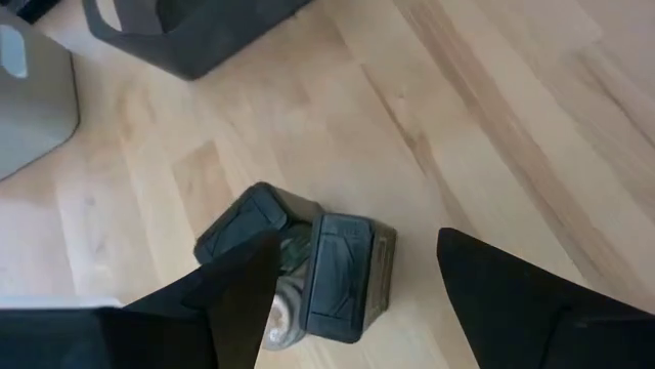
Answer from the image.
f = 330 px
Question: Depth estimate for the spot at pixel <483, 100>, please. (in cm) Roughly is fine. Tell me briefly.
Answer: Seen from the camera, the spot at pixel <483, 100> lies at a depth of 22 centimeters.

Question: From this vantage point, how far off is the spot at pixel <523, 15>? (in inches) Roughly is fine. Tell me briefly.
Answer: The distance between the lens and the spot at pixel <523, 15> is 9 inches.

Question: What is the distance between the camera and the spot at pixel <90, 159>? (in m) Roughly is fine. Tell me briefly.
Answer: From where the picture was taken, the spot at pixel <90, 159> is about 0.34 meters away.

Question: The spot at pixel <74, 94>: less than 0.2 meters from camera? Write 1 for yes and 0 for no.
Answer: 0

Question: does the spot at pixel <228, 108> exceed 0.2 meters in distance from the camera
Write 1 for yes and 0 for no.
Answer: 1

